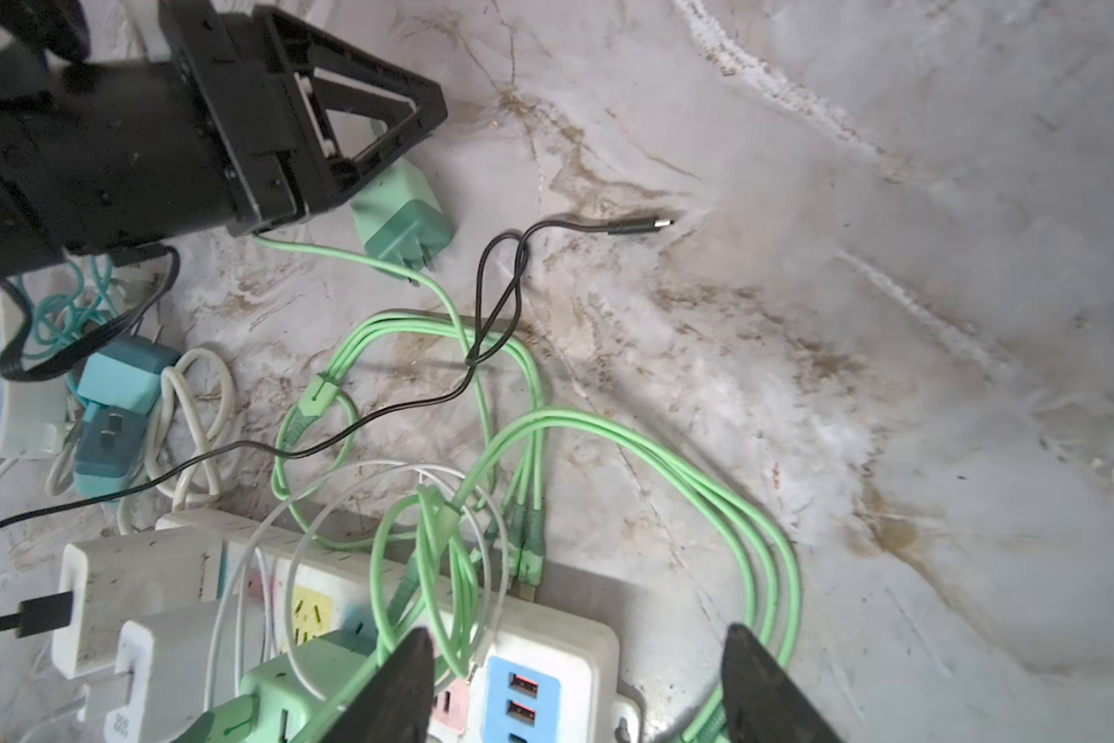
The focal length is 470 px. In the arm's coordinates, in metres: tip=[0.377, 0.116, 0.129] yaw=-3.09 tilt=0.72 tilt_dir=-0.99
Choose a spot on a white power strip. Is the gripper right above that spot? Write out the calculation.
White power strip: at (525, 732)
Where the gripper would land: (689, 551)
Gap right in the picture ≈ -0.060 m
Gap up in the picture ≈ -0.065 m
Picture right, in the arm's axes = (cos(yaw), sin(yaw)) = (cos(-3.09), sin(-3.09)) = (-0.999, -0.052)
Picture up, in the arm's axes = (-sin(yaw), cos(yaw)) = (0.052, -0.999)
Move = gap right × picture right + gap up × picture up = -0.060 × (-0.999, -0.052) + (-0.065) × (0.052, -0.999) = (0.057, 0.068) m
Goal = tip + move = (0.377, 0.116) + (0.057, 0.068) = (0.434, 0.184) m
Distance to move = √(0.057² + 0.068²) = 0.089 m
Lined up (within 0.02 m)? 0.089 ≥ 0.02, so no
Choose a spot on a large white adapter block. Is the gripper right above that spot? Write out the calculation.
Large white adapter block: at (132, 576)
Where the gripper would land: (689, 551)
Gap right in the picture ≈ -0.257 m
Gap up in the picture ≈ -0.021 m
Picture right, in the arm's axes = (cos(yaw), sin(yaw)) = (cos(-3.09), sin(-3.09)) = (-0.999, -0.052)
Picture up, in the arm's axes = (-sin(yaw), cos(yaw)) = (0.052, -0.999)
Move = gap right × picture right + gap up × picture up = -0.257 × (-0.999, -0.052) + (-0.021) × (0.052, -0.999) = (0.256, 0.034) m
Goal = tip + move = (0.377, 0.116) + (0.256, 0.034) = (0.633, 0.150) m
Distance to move = √(0.256² + 0.034²) = 0.258 m
Lined up (within 0.02 m)? 0.258 ≥ 0.02, so no
